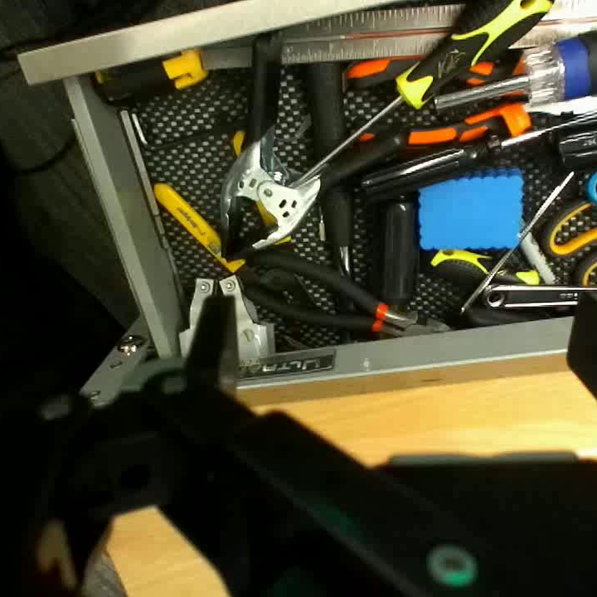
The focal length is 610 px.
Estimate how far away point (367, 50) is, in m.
0.341
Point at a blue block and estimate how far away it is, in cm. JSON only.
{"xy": [472, 208], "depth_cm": 37.9}
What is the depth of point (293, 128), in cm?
39.0
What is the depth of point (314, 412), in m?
0.398
